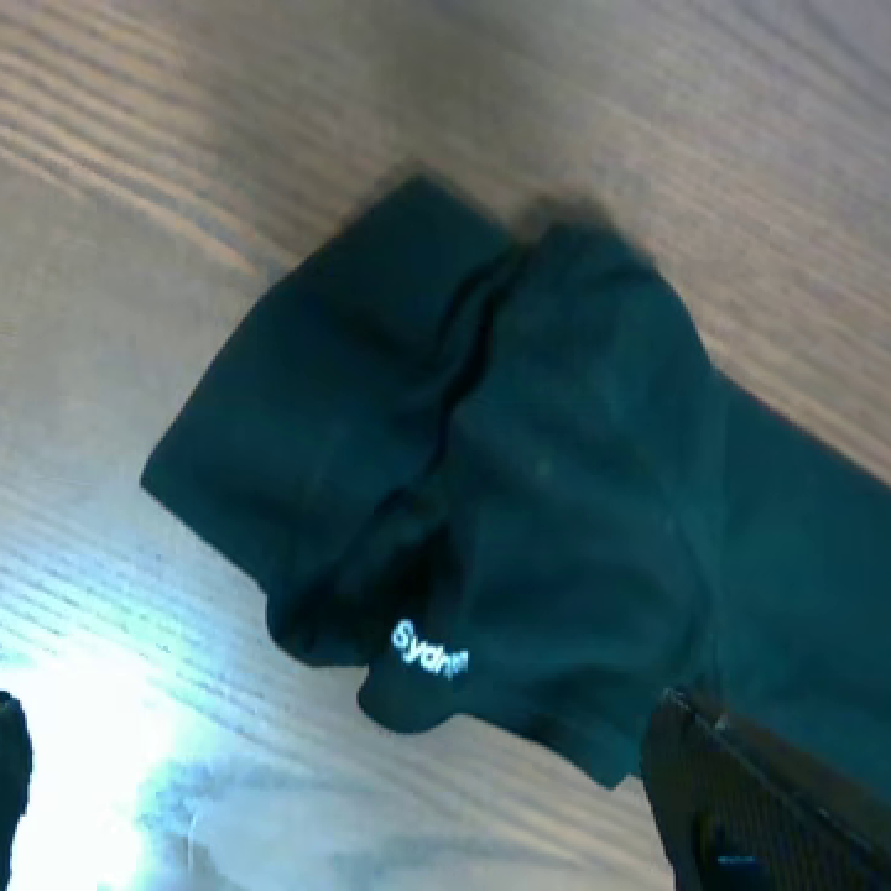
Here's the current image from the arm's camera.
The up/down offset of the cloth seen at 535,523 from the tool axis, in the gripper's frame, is 10.2 cm down.
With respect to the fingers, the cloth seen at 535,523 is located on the right.
